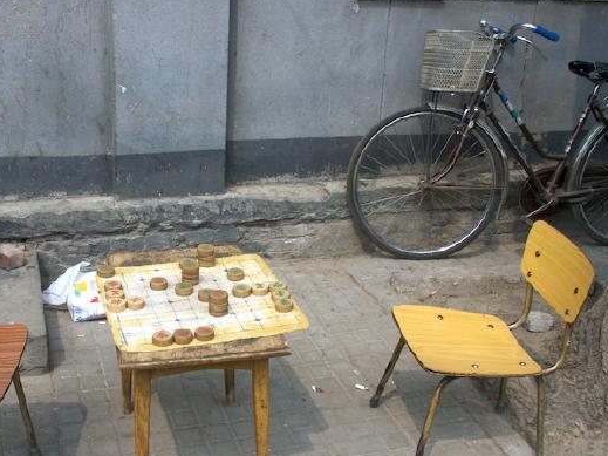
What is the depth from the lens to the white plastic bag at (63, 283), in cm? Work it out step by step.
Opposite edges: (83, 261), (53, 307)
Real size across the line of sight ≈ 31.8 cm
Size in the image = √((83 - 53)² + (307 - 261)²) = 55 px
Focal length ≈ 870 px
Distance from the camera = focal length · real size / size in the image = 870 · 31.8 / 55 = 503.0 cm
